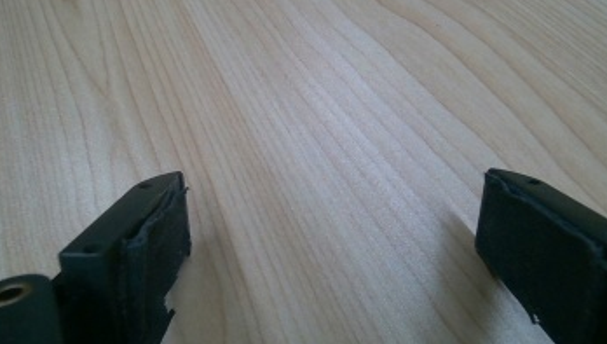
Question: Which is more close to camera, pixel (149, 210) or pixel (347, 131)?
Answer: pixel (149, 210)

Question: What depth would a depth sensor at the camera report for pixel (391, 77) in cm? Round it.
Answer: around 13 cm

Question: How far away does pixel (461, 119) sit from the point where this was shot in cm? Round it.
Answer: around 12 cm

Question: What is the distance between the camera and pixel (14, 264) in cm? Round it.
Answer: around 10 cm

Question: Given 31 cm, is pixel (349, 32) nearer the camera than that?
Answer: yes

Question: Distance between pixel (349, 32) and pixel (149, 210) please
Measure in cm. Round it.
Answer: around 10 cm

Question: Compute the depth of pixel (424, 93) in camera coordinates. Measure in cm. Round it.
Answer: around 13 cm

